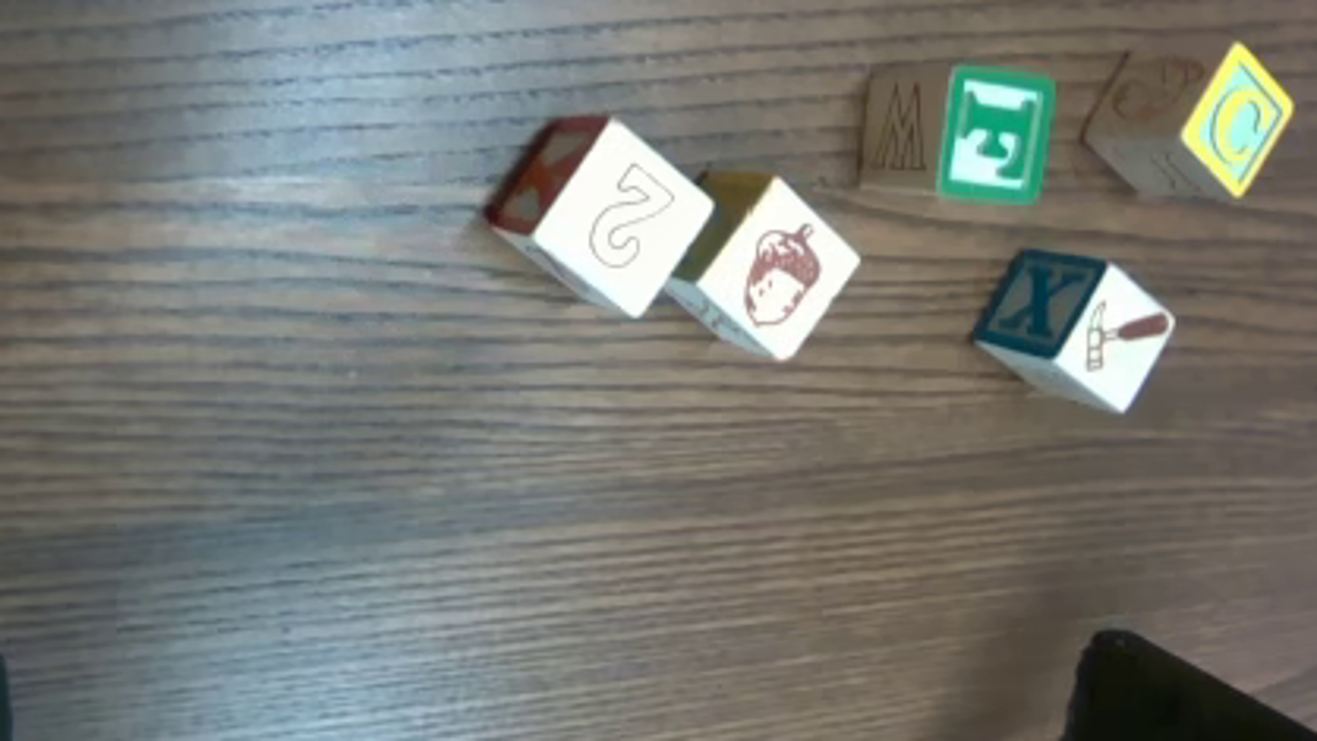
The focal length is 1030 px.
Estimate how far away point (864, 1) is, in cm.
25.1
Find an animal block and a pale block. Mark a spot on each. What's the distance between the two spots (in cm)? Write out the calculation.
Animal block: at (600, 209), depth: about 20.5 cm
Pale block: at (767, 269), depth: about 22.1 cm
Difference in the image plane: about 3.9 cm
Depth difference = 22.1 - 20.5 = 1.6 cm
Straight-line distance = sqrt(difference in the image plane^2 + depth difference^2) = sqrt(3.9^2 + 1.6^2) = 4.2 cm
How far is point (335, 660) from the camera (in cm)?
23.6
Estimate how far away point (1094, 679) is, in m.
0.089
